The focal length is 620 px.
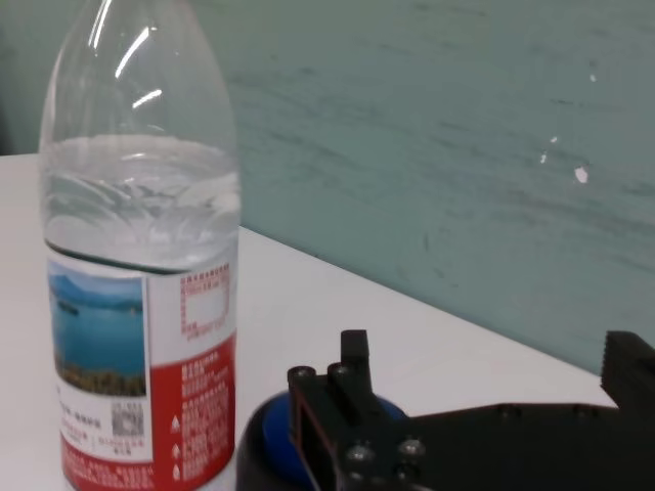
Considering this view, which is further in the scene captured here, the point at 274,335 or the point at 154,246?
the point at 274,335

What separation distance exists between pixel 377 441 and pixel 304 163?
45.8 centimetres

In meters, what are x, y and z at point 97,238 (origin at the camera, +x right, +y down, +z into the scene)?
(-0.070, -0.004, 0.182)

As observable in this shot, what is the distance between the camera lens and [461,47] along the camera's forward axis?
426 millimetres

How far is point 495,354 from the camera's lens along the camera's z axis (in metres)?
0.41

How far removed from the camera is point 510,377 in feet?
1.28

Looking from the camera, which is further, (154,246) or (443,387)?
(443,387)

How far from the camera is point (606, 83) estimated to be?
0.37m

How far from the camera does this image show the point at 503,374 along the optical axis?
391 mm

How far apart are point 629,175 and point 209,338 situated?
0.28m

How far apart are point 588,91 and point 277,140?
286mm

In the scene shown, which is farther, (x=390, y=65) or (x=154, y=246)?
(x=390, y=65)

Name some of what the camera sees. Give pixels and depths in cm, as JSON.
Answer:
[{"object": "button", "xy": [268, 450], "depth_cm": 25.1}, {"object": "bottle", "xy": [144, 308], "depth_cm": 18.9}]

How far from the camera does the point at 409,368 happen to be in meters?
0.39

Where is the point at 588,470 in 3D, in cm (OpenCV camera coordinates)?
(4.2, 3.6, 10.4)

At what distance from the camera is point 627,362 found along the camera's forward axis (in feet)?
0.53

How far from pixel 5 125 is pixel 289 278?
0.75 meters

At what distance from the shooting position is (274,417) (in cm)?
26.7
